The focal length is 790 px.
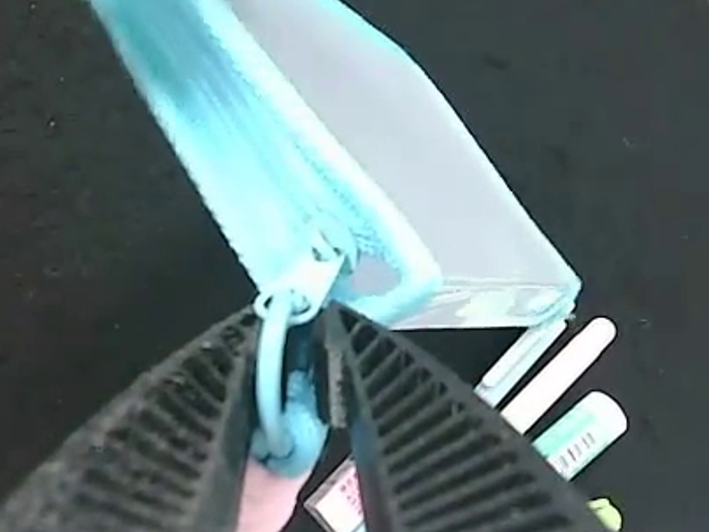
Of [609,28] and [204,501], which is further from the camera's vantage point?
[609,28]

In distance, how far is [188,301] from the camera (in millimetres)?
297

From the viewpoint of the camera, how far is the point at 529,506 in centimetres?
9.1

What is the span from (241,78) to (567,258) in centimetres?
23.0

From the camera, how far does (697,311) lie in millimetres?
360

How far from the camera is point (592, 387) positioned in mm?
337

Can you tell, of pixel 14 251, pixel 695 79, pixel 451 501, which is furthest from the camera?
pixel 695 79

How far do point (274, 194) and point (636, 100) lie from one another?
0.910ft

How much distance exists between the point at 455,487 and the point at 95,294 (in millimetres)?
220

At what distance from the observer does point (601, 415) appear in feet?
1.044

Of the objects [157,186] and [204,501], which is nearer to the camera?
[204,501]

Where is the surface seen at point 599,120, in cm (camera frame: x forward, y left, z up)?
(36.7, -11.4, 6.8)

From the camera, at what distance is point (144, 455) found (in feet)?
0.324

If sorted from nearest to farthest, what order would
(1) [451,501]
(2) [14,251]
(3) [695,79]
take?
(1) [451,501] < (2) [14,251] < (3) [695,79]

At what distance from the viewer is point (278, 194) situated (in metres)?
0.150

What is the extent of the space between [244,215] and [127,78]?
17.9 centimetres

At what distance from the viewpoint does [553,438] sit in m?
0.312

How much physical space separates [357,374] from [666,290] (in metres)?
0.279

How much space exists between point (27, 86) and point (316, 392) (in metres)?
0.216

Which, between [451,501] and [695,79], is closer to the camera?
[451,501]

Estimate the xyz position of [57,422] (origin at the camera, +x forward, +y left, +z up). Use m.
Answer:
(0.277, 0.101, -0.053)

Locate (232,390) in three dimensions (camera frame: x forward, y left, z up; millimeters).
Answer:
(113, 17, -17)

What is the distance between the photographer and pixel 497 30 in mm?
362
